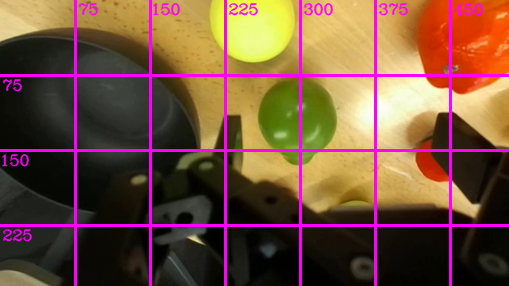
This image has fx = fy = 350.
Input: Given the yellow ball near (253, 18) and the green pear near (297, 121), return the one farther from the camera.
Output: the green pear
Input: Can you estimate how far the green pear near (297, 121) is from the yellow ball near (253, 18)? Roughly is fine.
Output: 84 millimeters
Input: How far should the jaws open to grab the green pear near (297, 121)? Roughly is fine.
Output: 62 millimeters
